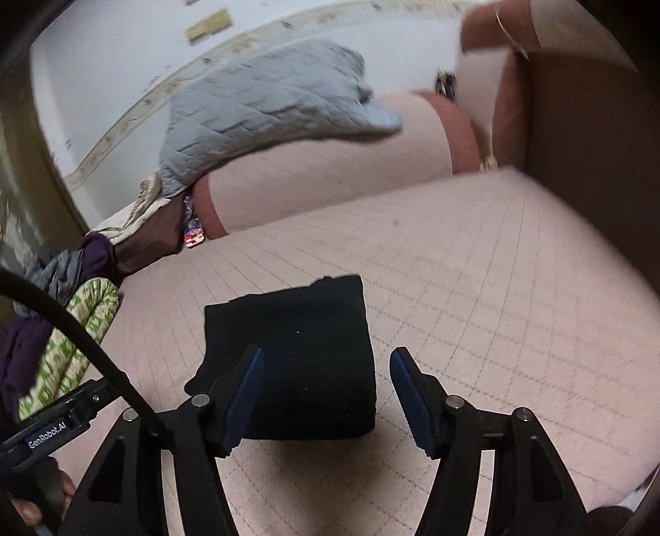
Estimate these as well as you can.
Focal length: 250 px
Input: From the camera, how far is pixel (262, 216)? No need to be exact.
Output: Approximately 25 inches.
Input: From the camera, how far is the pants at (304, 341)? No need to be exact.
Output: Approximately 9 inches.
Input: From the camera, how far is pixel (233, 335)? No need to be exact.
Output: Approximately 11 inches.
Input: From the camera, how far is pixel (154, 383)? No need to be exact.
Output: Approximately 12 inches.
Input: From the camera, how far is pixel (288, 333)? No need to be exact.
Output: Approximately 10 inches.
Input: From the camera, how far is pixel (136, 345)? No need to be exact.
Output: Approximately 16 inches.
